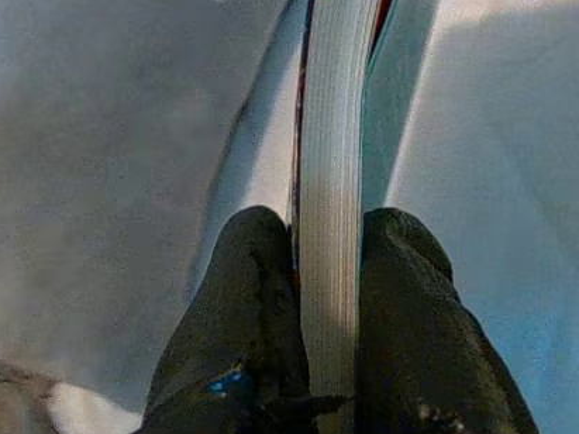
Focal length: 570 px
Which is further into the scene, the surface at <44, 350> or the surface at <482, 361>?

surface at <44, 350>

Which one is deeper in the image, the surface at <395, 364> or the surface at <135, 351>?

surface at <135, 351>

Distance from camera: which is greater, the page block at pixel <340, 121> or the surface at <481, 195>?

surface at <481, 195>

